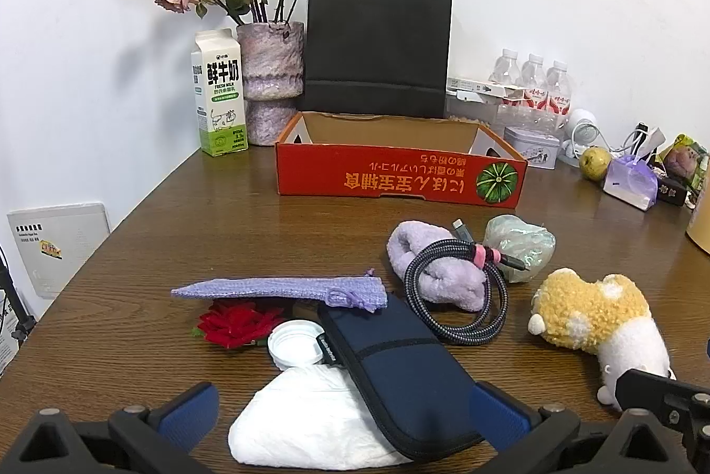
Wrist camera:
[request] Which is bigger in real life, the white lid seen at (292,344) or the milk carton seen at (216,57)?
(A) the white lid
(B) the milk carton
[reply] B
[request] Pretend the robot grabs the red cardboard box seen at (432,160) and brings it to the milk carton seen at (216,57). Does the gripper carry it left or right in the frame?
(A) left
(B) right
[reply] A
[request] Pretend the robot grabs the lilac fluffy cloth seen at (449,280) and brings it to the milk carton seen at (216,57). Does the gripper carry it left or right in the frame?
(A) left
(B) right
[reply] A
